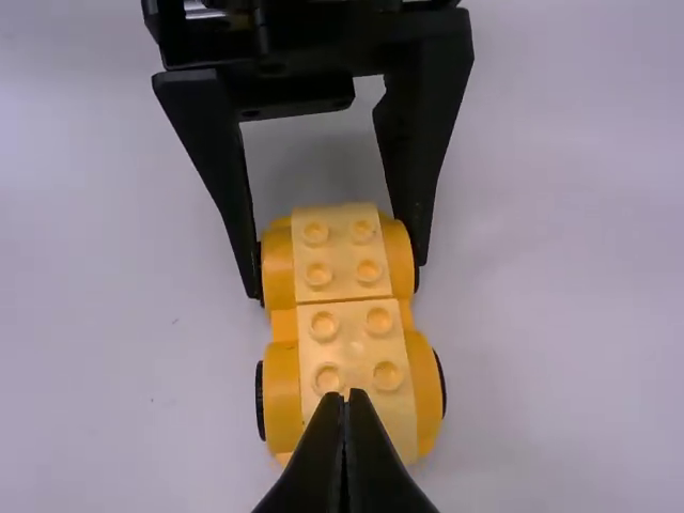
Query: farther from camera: point x=555, y=280 than point x=460, y=484? True or false?
Result: true
Query: Quick check: how far is point x=442, y=283 from point x=148, y=258? Round it.
Result: roughly 13 centimetres
Query: What's the z-distance of point x=442, y=283 from the camera? Round it.
Result: 18 centimetres.
Query: Is it more than 7 centimetres from the camera to point x=281, y=301? True or false?
Result: true
Query: Along the viewing direction, how far away is point x=148, y=258? Round it.
Result: Its depth is about 18 centimetres.
Query: Depth-wise, which is further back, point x=3, y=343 or point x=24, y=107?
Result: My answer is point x=24, y=107.
